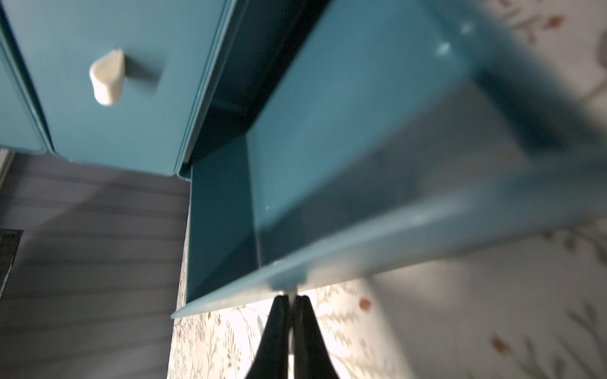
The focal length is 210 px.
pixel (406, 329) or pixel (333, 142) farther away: pixel (333, 142)
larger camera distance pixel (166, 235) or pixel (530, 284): pixel (166, 235)
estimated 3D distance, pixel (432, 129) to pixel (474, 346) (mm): 67
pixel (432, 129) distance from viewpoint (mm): 74
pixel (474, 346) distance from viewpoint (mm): 67
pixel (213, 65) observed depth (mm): 102
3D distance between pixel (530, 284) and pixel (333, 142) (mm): 83
